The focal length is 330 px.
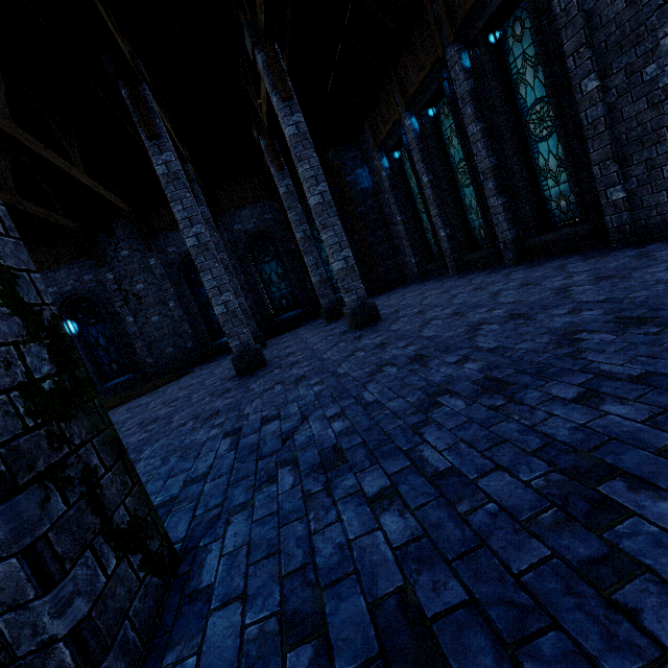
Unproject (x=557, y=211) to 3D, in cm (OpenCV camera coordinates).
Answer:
(530, -290, 790)

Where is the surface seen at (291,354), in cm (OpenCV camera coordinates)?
(-106, 51, 835)

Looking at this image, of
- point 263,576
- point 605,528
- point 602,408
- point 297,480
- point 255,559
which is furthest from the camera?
point 297,480

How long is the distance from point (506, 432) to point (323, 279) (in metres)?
10.4

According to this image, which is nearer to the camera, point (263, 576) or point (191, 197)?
point (263, 576)

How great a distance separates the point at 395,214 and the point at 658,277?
11875 millimetres

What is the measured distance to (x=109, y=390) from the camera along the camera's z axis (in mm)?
14555

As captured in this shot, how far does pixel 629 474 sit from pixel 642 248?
5.94 m

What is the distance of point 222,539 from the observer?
216 centimetres

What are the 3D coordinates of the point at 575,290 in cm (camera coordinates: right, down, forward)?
(337, -60, 466)

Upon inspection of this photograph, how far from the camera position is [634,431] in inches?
69.6

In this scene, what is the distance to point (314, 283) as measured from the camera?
1216 cm

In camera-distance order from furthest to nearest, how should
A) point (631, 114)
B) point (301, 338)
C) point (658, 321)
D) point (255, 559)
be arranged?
point (301, 338), point (631, 114), point (658, 321), point (255, 559)

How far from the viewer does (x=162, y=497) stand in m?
3.12

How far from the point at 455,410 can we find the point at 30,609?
2.56 m

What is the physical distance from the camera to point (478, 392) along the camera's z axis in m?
2.81

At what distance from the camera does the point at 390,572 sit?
4.89 ft

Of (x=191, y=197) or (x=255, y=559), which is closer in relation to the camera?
(x=255, y=559)

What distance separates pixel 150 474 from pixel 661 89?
892 cm

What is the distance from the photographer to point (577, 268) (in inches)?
233

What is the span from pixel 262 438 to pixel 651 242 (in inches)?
282

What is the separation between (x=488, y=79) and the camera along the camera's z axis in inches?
311

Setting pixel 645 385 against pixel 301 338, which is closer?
pixel 645 385
